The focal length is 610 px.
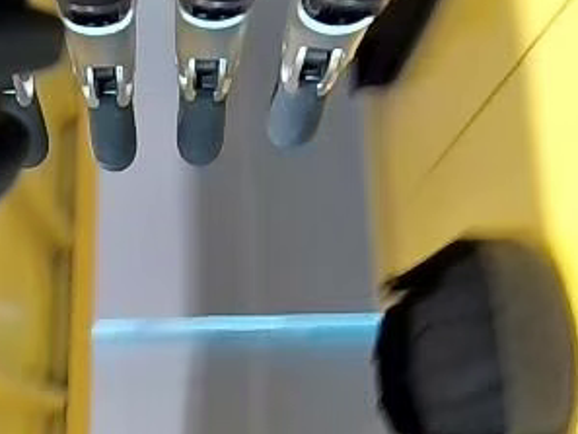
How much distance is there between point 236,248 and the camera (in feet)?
3.340

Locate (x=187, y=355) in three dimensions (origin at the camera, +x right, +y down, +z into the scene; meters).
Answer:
(-0.160, 0.224, 0.974)

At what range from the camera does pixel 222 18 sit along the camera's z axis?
0.144 metres

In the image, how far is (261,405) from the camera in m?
0.969

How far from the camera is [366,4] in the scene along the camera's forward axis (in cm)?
12.3

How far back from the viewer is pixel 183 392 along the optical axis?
958mm

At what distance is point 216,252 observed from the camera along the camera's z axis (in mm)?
1013

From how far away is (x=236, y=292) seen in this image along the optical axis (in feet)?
3.296

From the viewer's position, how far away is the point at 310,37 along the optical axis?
139 mm

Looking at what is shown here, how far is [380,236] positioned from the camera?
2.214 ft
